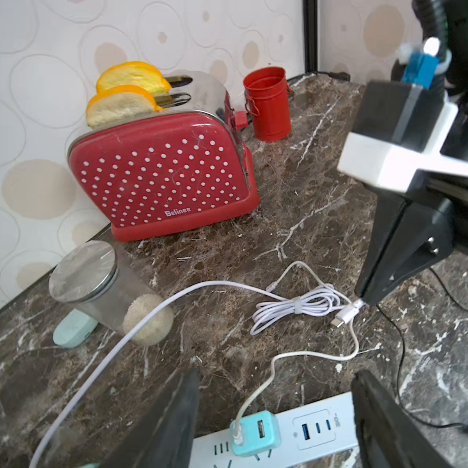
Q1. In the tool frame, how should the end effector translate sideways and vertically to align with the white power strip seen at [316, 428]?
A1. 45 millimeters right and 202 millimeters down

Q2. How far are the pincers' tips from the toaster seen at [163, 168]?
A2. 364 millimeters

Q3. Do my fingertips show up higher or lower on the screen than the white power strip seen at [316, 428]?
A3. higher

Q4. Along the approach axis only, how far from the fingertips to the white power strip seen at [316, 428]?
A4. 94 millimeters

